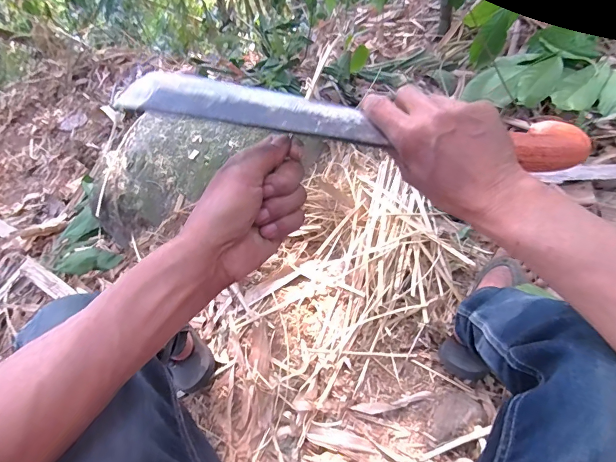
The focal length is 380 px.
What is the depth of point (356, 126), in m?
0.30
